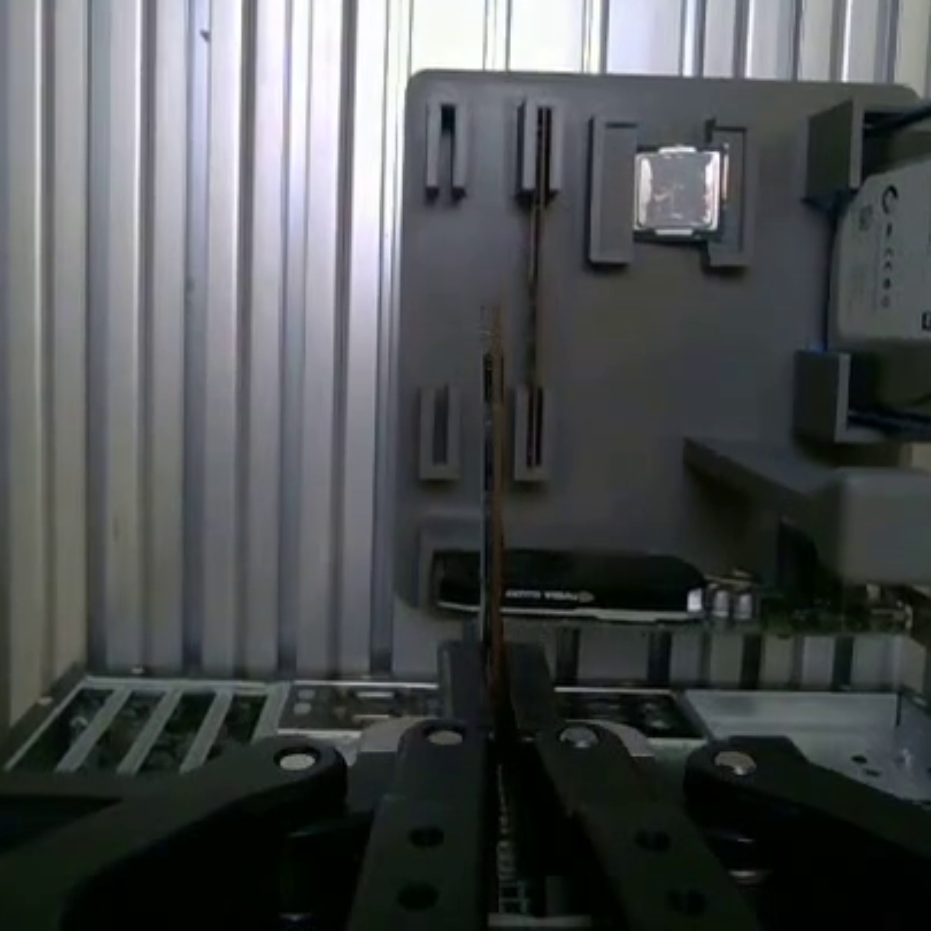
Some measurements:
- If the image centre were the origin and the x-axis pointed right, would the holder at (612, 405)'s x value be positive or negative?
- positive
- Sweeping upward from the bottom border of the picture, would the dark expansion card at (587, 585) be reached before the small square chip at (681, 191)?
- yes
